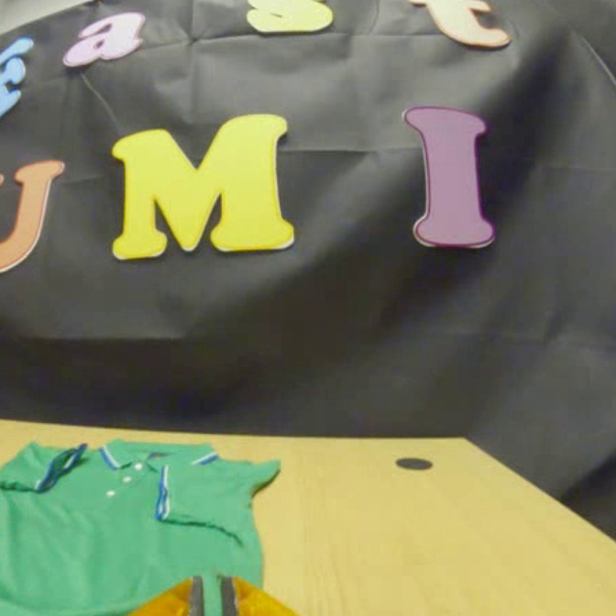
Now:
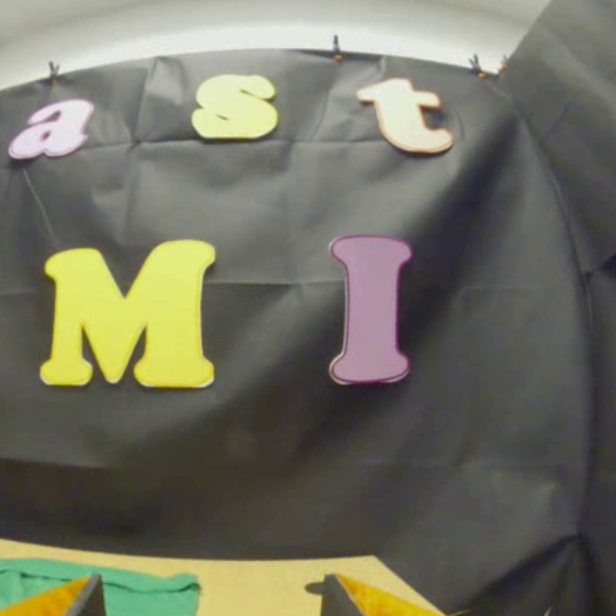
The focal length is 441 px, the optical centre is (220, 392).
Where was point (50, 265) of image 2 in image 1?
[117, 148]
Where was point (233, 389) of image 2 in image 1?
[314, 250]
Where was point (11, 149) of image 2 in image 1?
[66, 60]
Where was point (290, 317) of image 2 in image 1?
[369, 181]
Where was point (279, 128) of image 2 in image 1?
[335, 23]
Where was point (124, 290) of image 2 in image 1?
[196, 162]
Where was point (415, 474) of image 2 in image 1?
[507, 348]
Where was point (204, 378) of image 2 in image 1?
[284, 239]
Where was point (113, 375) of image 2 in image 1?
[189, 243]
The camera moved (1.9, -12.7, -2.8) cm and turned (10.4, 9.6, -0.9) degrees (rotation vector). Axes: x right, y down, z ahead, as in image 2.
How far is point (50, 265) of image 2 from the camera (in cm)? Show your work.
Match in image 1: (117, 148)
Lens distortion: too large to triangulate
Depth ≈ 84.6 cm
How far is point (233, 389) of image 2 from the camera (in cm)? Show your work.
Match in image 1: (314, 250)
Lens distortion: too large to triangulate
Depth ≈ 78.4 cm
